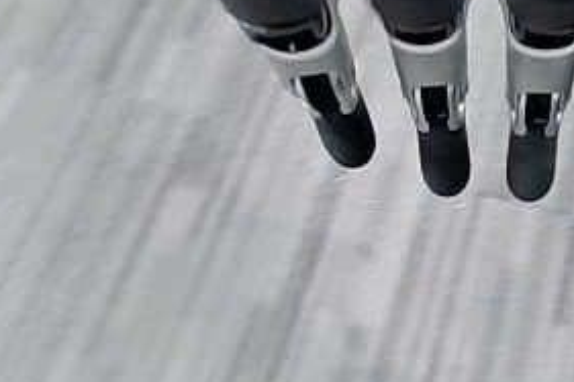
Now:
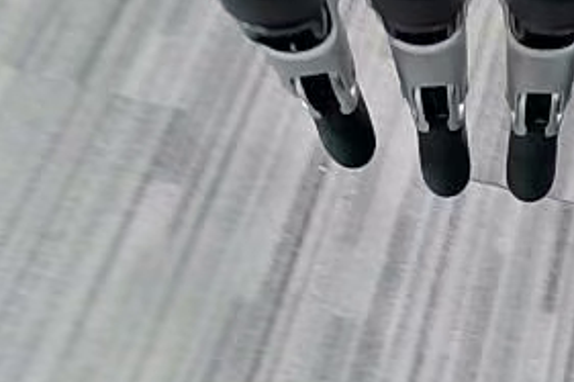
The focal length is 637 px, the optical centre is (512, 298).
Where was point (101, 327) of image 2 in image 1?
[122, 329]
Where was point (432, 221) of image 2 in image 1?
[445, 235]
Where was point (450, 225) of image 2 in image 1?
[463, 239]
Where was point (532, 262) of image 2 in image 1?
[540, 275]
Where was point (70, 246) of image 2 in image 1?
[91, 248]
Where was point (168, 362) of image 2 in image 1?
[189, 365]
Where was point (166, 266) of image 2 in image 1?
[186, 271]
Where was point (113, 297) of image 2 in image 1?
[134, 299]
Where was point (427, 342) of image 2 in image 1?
[440, 350]
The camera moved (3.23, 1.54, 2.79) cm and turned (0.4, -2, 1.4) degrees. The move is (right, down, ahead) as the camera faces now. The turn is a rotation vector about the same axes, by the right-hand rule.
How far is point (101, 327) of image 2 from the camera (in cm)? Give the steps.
Match in image 1: (122, 329)
Lens distortion: small
Corrected for the turn = (122, 329) rotated by (-0.4, 2, -1.4) degrees = (153, 342)
Parallax in x = 153 − 101 = 52 px
Pixels from centre = 153 − 512 = -359 px
Depth = (focal length × move right − pixels from centre × move ahead) / parallax = (637 × 3.23 − (-359) × 2.79) / 52 = (2057.51 − (-1001.61)) / 52 = 3059.12 / 52 = 58.8 cm
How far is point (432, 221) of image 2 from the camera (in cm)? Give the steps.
Match in image 1: (445, 235)
Lens distortion: small
Corrected for the turn = (445, 235) rotated by (-0.4, 2, -1.4) degrees = (466, 241)
Parallax in x = 466 − 432 = 34 px
Pixels from centre = 466 − 512 = -46 px
Depth = (focal length × move right − pixels from centre × move ahead) / parallax = (637 × 3.23 − (-46) × 2.79) / 34 = (2057.51 − (-128.34)) / 34 = 2185.85 / 34 = 64.3 cm
